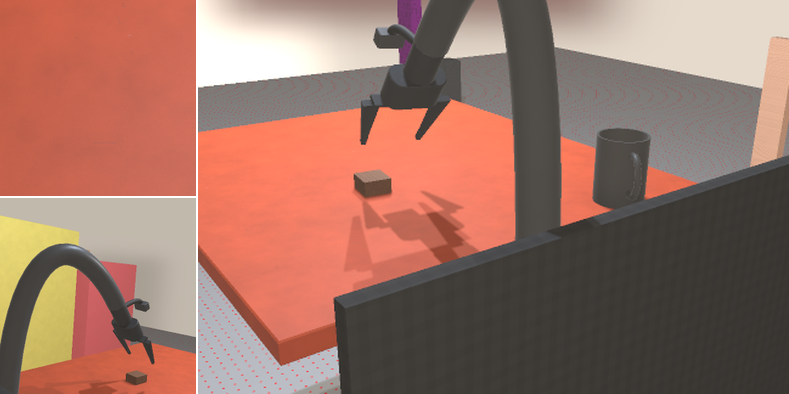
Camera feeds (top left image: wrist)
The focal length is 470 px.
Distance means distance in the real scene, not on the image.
- What's the distance between pixel column 83, row 151 and pixel column 67, row 192?
- Approx. 1.0 inches
- Estimate depth: pixel column 33, row 138.
- Approx. 10.6 inches
- Find the distance between pixel column 67, row 192 and the camera.
- Approx. 9.8 inches
- distance from camera to pixel column 140, row 80?
- Approx. 11.0 inches
- Pixel column 83, row 151 — depth?
- Approx. 10.3 inches
